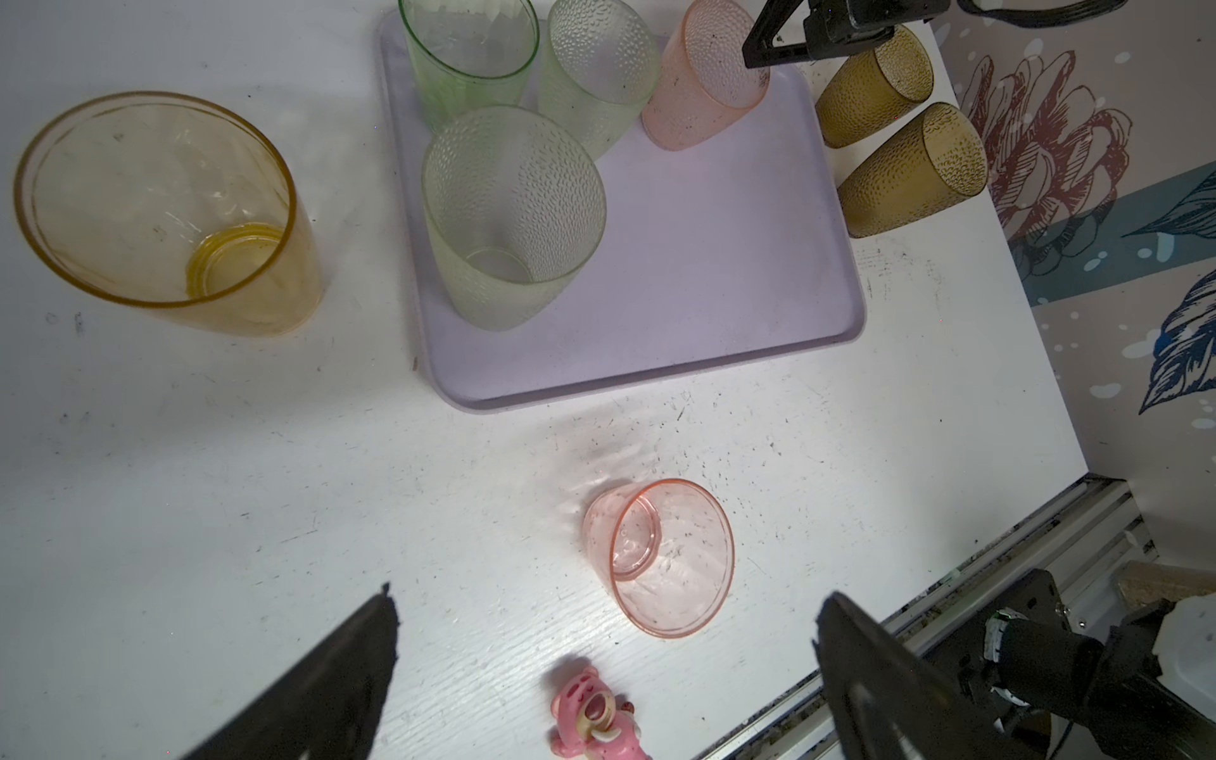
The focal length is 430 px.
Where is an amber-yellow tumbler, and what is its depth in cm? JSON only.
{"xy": [162, 215], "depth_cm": 20.6}
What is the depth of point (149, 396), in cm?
22.2
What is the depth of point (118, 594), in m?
0.206
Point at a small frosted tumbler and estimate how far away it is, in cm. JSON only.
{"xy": [656, 531], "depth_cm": 29.5}
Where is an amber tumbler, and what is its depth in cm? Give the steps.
Location: (926, 170)
Edge pixels: (892, 137), (927, 215)
Apparent size = √((927 - 892)² + (215 - 137)²) = 85 px
Actual size ≈ 6.7 cm
Distance from the camera = focal length × actual size / apparent size = 430 × 6.7 / 85 = 33.9 cm
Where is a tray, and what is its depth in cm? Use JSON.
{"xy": [719, 275], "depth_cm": 35.7}
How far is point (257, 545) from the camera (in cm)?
22.7
